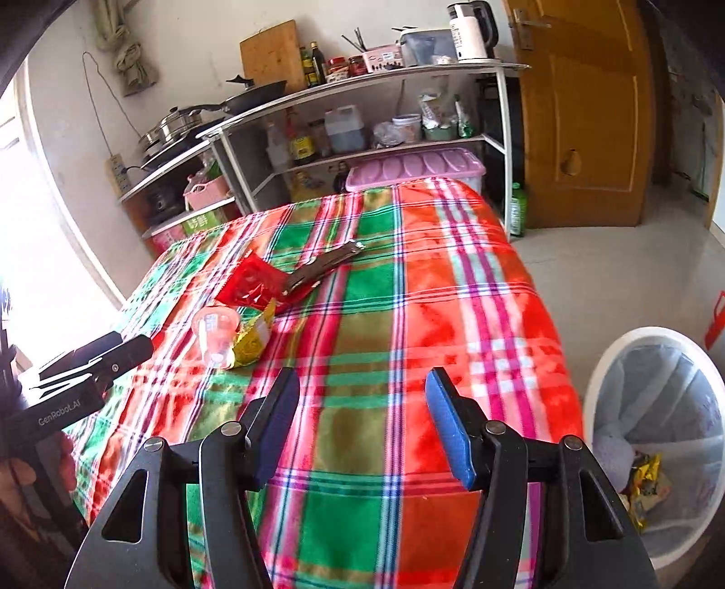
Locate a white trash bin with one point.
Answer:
[603, 384]

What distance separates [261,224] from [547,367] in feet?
1.304

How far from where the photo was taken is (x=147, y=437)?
0.170 meters

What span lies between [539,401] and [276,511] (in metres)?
0.165

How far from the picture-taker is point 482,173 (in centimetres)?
84.9

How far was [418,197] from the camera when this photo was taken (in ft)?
1.088

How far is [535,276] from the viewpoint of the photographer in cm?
86.7

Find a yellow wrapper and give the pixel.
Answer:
[645, 475]

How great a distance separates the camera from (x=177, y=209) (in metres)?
1.075

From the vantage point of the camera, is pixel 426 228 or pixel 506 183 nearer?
pixel 426 228

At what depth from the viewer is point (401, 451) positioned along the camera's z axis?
137 millimetres

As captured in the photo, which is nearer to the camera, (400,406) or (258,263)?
(400,406)

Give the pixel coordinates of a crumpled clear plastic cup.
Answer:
(215,332)

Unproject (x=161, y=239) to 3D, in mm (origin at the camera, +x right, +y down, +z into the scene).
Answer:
(-1040, -341, 1157)

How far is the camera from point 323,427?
158mm

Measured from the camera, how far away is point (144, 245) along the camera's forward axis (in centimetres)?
112.0

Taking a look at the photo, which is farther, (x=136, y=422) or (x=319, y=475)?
(x=136, y=422)

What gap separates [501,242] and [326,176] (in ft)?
3.845

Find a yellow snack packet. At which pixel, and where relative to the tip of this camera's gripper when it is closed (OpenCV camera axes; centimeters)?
(253,337), offset (-8.0, -1.3, 6.5)

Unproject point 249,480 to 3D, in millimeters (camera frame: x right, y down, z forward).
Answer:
(-30, 47, 60)

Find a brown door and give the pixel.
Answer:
[583,113]

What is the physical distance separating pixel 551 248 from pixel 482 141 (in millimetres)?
567
